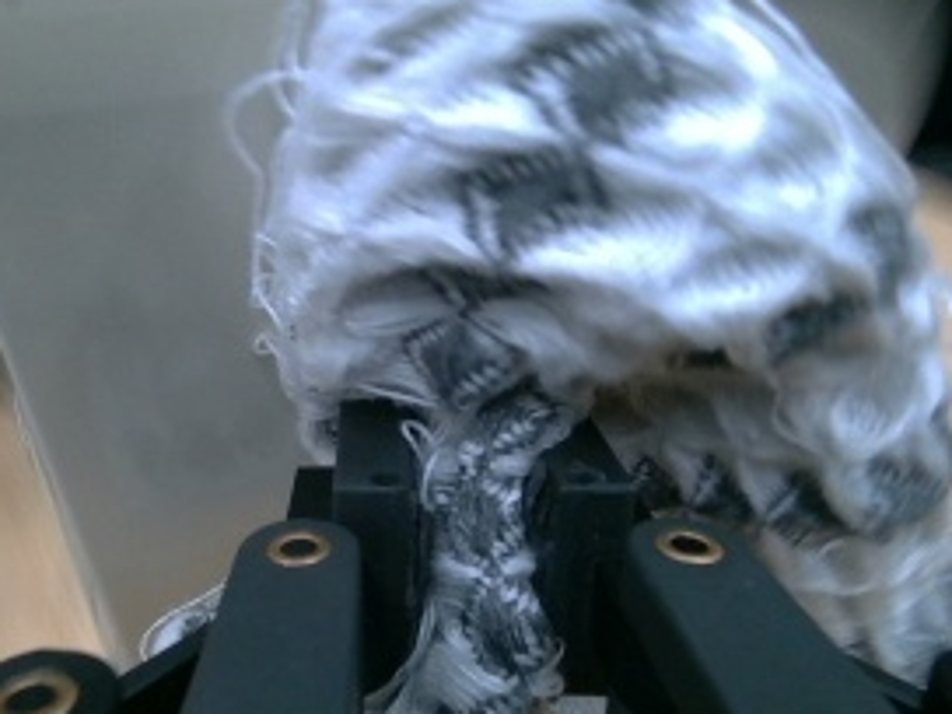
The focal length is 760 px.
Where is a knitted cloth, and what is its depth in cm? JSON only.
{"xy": [586, 225], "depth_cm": 7.6}
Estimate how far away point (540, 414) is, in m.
0.083
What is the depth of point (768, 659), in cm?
5.6
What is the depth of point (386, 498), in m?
0.075
